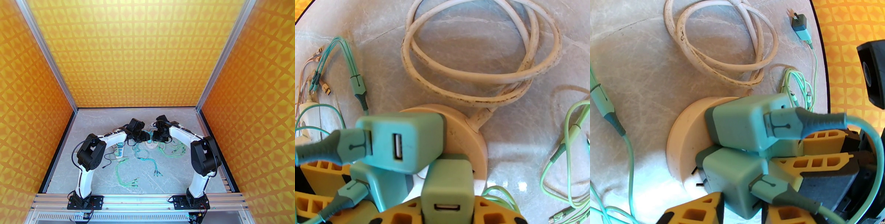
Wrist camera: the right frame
Input: I need the approach-axis distance from the fingertips to the socket at column 683, row 142. Answer in inches. Format: JSON
Output: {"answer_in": 0.9}
Input: Compute the x-y correction (gripper frame, no approach) needed to point the gripper at the socket at column 683, row 142. Answer in inches. Format: JSON Use signs: + is left and down.
Output: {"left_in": 1.5, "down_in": -1.0}
